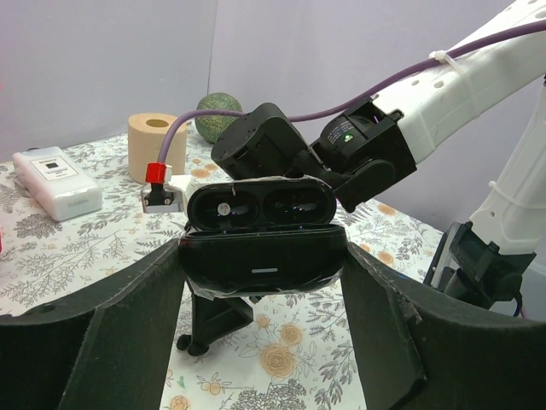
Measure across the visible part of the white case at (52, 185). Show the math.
Actual size ≈ 8.3 cm
Edge pixels: (37, 201), (75, 163)
Size in the image = √((75 − 37)² + (201 − 163)²) = 54 px
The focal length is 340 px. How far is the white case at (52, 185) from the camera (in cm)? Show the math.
Depth = focal length × actual size ÷ size in the image = 340 × 8.3 ÷ 54 = 52.3 cm
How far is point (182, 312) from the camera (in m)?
0.41
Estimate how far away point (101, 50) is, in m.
0.69
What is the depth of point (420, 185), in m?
0.75
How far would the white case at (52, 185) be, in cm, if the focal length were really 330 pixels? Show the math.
Depth = focal length × actual size ÷ size in the image = 330 × 8.3 ÷ 54 = 50.7 cm
